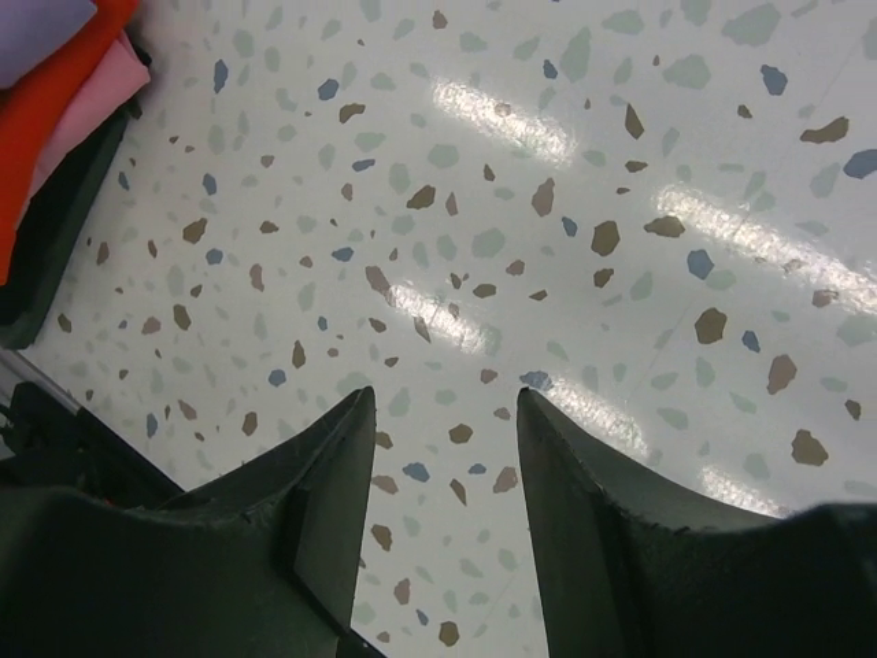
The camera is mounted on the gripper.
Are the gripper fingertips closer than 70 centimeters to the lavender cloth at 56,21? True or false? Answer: true
